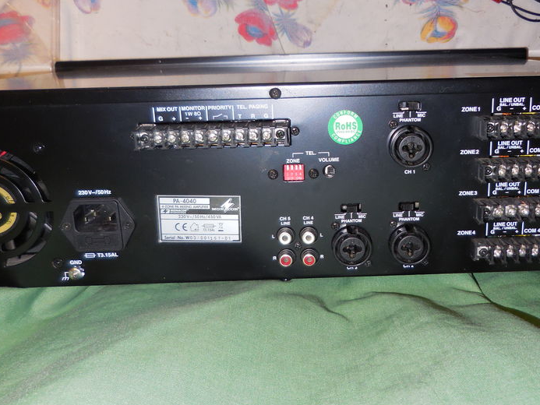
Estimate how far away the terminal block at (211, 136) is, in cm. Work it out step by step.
Endpoints: (132, 136), (291, 132)
True span ≈ 9.1 cm
Span in the image = √((291 − 132)² + (136 − 132)²) = 159 px
Focal length ≈ 560 px
Depth = focal length × true span / span in the image = 560 × 9.1 / 159 = 32.1 cm
